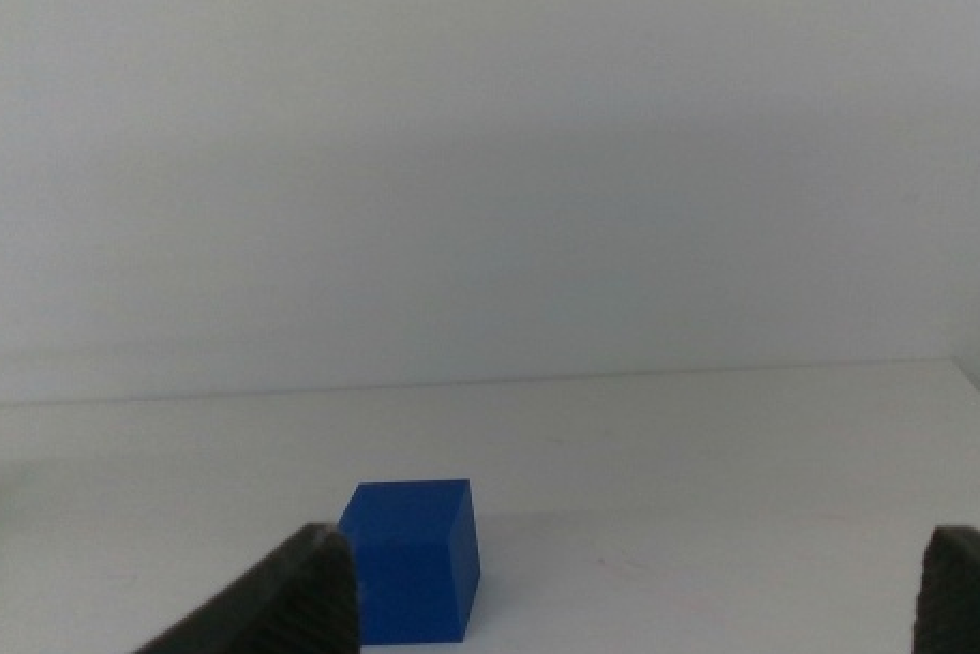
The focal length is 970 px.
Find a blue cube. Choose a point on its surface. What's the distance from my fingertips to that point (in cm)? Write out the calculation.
Where the fingertips would meet: pixel (633, 596), depth ≈ 11.9 cm
Blue cube: pixel (412, 558), depth ≈ 39.4 cm
Ahead = object depth − fingertip depth = 39.4 − 11.9 = 27.5 cm
Right of the fingertips ≈ -7.2 cm
Down from the fingertips ≈ 5.9 cm
Straight-line distance = √(ahead² + right² + down²) = √(27.5² + (-7.2)² + 5.9²) = 29.0 cm
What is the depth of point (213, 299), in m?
0.668
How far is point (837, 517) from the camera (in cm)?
48.3
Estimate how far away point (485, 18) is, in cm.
59.6
